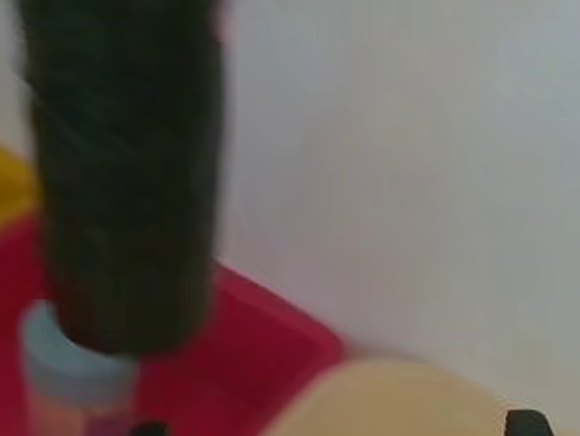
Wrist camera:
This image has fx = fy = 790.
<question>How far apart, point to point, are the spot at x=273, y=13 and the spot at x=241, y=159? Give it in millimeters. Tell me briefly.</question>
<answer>Roughly 70 millimeters.</answer>
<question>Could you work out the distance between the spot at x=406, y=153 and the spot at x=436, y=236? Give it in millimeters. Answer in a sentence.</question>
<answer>That's roughly 38 millimeters.</answer>
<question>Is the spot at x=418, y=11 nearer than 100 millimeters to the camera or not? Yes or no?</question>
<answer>no</answer>
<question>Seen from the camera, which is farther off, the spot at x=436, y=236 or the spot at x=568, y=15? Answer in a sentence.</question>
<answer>The spot at x=436, y=236 is deeper.</answer>
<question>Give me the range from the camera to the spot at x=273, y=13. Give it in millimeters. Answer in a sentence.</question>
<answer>That's 335 millimeters.</answer>
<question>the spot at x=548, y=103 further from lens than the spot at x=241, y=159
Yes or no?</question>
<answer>no</answer>
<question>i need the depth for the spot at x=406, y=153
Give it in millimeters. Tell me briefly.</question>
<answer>328 millimeters.</answer>
